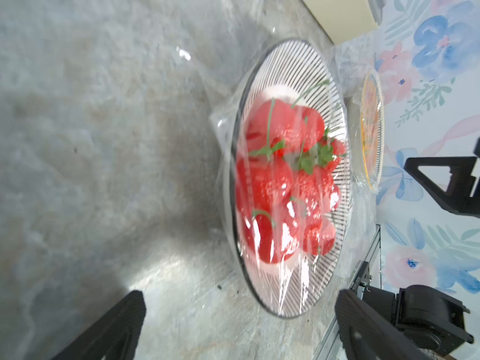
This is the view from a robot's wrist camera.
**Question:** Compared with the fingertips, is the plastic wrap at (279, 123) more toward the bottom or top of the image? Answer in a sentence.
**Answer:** The plastic wrap at (279, 123) is closer to the top edge than the fingertips.

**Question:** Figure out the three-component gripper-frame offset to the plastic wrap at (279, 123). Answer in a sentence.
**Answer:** The move is 2.5 cm right, 6.0 cm up and 7.7 cm forward.

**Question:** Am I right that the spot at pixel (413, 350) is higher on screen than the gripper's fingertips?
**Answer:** No.

